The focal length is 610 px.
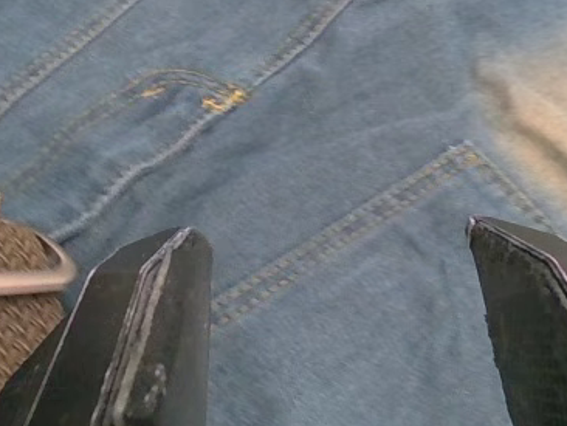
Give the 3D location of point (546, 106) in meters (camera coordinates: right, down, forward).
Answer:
(0.112, -0.046, 0.256)

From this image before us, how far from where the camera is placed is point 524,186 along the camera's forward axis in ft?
0.776

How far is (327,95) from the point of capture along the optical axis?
0.254 meters

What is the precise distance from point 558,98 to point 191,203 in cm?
16.2

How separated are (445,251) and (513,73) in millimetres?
97

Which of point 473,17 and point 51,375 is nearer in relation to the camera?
point 51,375

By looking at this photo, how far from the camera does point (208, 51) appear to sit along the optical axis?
0.264 meters

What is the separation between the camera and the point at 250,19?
0.275 meters

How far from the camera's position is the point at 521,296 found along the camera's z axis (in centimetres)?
8.3

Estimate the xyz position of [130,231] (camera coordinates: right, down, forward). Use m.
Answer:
(-0.055, 0.007, 0.220)

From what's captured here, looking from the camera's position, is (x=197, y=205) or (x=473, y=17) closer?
(x=197, y=205)

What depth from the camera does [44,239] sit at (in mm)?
195

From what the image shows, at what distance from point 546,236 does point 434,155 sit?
161 millimetres

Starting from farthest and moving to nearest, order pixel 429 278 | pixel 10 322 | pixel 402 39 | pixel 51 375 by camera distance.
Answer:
pixel 402 39 > pixel 429 278 > pixel 10 322 > pixel 51 375

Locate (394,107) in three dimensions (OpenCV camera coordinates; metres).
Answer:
(0.046, -0.044, 0.253)

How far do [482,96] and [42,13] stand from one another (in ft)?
0.654

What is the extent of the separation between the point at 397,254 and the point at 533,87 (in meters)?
0.106

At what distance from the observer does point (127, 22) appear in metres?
0.273

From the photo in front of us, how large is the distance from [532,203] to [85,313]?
201 mm

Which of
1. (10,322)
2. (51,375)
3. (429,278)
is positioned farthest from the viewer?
(429,278)

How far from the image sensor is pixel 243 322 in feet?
0.662

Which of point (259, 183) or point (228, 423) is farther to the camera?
point (259, 183)

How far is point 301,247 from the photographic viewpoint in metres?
0.218
